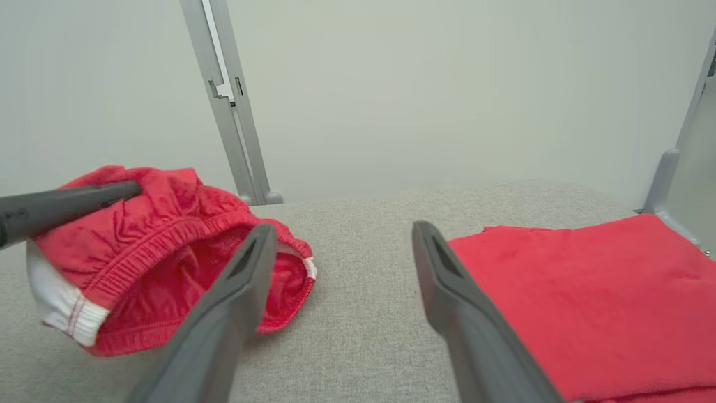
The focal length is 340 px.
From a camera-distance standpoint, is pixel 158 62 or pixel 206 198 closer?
pixel 206 198

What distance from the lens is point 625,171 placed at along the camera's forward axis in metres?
0.860

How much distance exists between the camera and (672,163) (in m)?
0.841

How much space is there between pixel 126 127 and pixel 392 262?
0.685 metres

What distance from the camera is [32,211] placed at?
6.76 inches

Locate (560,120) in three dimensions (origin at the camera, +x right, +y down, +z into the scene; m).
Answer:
(0.443, -0.178, 0.782)

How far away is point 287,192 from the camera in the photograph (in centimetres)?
81.0

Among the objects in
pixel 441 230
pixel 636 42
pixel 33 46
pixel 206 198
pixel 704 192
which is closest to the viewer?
pixel 206 198

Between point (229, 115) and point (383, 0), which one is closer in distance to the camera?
point (383, 0)

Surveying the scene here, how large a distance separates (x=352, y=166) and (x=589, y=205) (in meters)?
0.470

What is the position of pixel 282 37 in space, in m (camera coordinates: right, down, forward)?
(-0.146, -0.314, 0.649)

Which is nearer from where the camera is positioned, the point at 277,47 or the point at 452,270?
the point at 452,270

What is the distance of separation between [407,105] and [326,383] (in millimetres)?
609

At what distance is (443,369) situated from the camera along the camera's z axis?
23.9 centimetres

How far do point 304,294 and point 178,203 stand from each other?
0.404 feet

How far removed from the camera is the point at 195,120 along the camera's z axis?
70.9 centimetres

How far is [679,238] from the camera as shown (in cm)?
31.7

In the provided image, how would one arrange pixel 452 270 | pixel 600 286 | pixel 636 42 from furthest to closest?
pixel 636 42, pixel 600 286, pixel 452 270

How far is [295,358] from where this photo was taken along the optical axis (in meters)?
0.249

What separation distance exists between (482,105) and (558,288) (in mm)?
562

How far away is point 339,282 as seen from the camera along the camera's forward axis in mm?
316

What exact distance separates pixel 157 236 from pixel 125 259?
0.071 ft

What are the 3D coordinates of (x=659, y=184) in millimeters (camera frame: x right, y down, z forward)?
(735, -41, 871)
